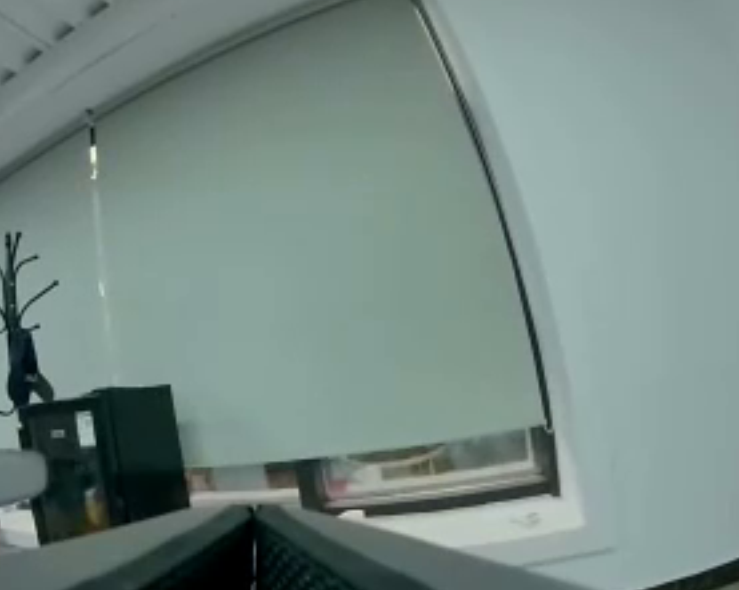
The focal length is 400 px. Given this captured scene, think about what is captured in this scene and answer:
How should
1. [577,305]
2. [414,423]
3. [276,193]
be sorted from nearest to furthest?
[577,305] → [414,423] → [276,193]

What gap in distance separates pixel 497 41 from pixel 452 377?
118.5 cm

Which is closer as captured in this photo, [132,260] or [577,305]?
[577,305]

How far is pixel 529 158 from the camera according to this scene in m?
1.270

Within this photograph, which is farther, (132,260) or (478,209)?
(132,260)

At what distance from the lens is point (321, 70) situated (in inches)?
63.98

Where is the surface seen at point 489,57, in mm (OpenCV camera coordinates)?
(443, -810, 1324)

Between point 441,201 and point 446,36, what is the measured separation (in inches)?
25.63

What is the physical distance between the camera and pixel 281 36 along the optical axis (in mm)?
1679

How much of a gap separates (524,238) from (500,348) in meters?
0.377

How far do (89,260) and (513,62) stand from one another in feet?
6.708

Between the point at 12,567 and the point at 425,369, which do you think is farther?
the point at 425,369

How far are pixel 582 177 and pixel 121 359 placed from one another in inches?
77.78

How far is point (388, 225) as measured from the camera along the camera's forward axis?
1521 millimetres

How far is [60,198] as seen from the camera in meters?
1.793

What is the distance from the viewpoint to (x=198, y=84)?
171.6cm

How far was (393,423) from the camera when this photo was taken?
144.2 centimetres

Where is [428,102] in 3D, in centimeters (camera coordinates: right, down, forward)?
(25.1, -74.7, 154.8)

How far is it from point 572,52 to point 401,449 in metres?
1.509

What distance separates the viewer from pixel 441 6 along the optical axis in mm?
1376

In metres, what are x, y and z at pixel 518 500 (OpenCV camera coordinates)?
(0.585, 0.748, 1.428)

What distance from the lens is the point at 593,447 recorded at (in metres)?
1.151

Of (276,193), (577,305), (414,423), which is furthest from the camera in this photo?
(276,193)
